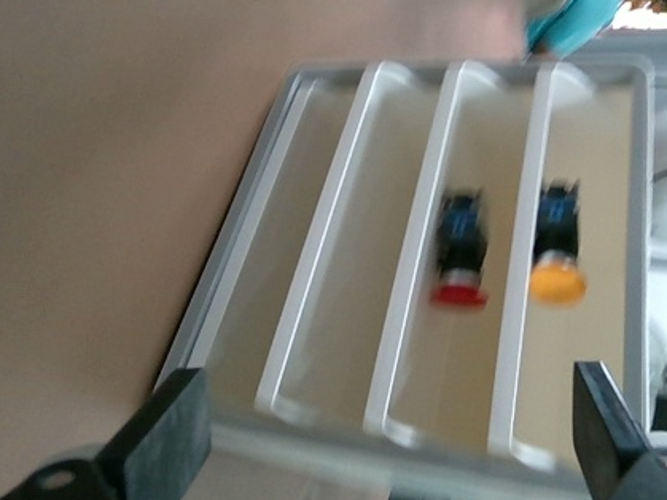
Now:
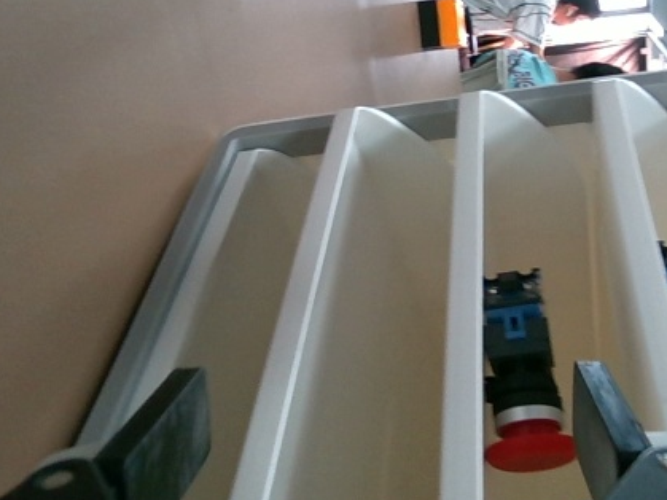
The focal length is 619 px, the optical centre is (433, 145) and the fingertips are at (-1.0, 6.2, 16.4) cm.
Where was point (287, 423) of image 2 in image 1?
[316, 270]
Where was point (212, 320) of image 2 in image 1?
[278, 206]
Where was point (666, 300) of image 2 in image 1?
[531, 226]
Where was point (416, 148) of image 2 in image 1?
[420, 92]
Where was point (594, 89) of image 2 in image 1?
[538, 73]
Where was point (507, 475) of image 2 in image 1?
[441, 313]
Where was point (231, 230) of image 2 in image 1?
[292, 145]
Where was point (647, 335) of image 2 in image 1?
[513, 246]
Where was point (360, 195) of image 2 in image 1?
[376, 127]
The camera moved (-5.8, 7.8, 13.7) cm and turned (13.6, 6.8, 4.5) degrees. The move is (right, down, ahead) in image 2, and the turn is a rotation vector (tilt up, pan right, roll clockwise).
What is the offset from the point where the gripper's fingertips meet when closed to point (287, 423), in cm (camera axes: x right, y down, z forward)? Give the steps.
Match in image 1: (316, 270)
Lens distortion: small
Corrected for the turn = (316, 270) rotated by (-13.6, -6.8, -4.5) degrees = (242, 454)
Parallax in x = 242 - 287 = -45 px
Pixels from centre = 242 - 433 = -191 px
Depth = (focal length · move right - pixels from centre · move ahead) / parallax = (619 · (-5.8) - (-191) · 13.7) / (-45) = (-3590.2 - (-2616.7)) / (-45) = -973.5 / (-45) = 21.6 cm
Right of the camera = (x - centre x) · depth / focal length = (287 - 433) · 21.6 / 619 = -5.1 cm
Down from the camera = (y - centre y) · depth / focal length = (423 - 145) · 21.6 / 619 = 9.7 cm
Offset = (right, down, depth) - fingertips = (-5.1, 9.7, 21.6) - (-1.0, 6.2, 16.4) = (-4.1, 3.5, 5.2) cm
Would the fingertips close on that exact spot? no
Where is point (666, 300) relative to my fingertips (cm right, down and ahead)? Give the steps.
Match in image 1: (531, 226)
Lens distortion: small
Corrected for the turn = (531, 226) rotated by (-13.6, -6.8, -4.5) degrees = (472, 376)
Parallax in x = 472 - 666 = -194 px
Pixels from centre = 472 - 433 = 39 px
Depth = (focal length · move right - pixels from centre · move ahead) / parallax = (619 · (-5.8) - 39 · 13.7) / (-194) = (-3590.2 - 534.3) / (-194) = -4124.5 / (-194) = 21.3 cm
Right of the camera = (x - centre x) · depth / focal length = (666 - 433) · 21.3 / 619 = 8.0 cm
Down from the camera = (y - centre y) · depth / focal length = (300 - 145) · 21.3 / 619 = 5.3 cm
Offset = (right, down, depth) - fingertips = (8.0, 5.3, 21.3) - (-1.0, 6.2, 16.4) = (9.0, -0.9, 4.9) cm
Would the fingertips close on that exact spot? no
